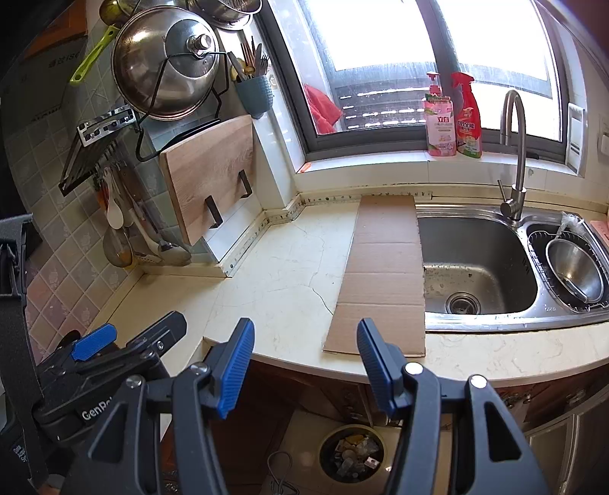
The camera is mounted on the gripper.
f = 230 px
Assess if the spot at (204, 155) is at a larger distance from the camera than the spot at (303, 174). Answer yes or no.
Answer:
no
Need to know if the spot at (177, 102) is further from the camera than the spot at (421, 371). Answer yes or no.
Answer:
yes
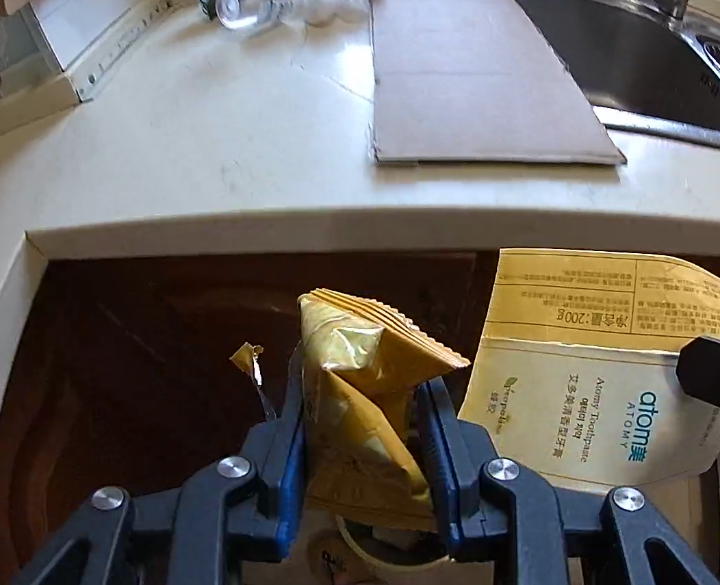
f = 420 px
Assess if the spot at (451, 308) is at a larger distance from the camera than the spot at (435, 203). Answer yes or no.
Answer:
yes
Need to know if the spot at (614, 158) is further from the camera than the spot at (405, 72). Answer yes or no.
Answer:
no
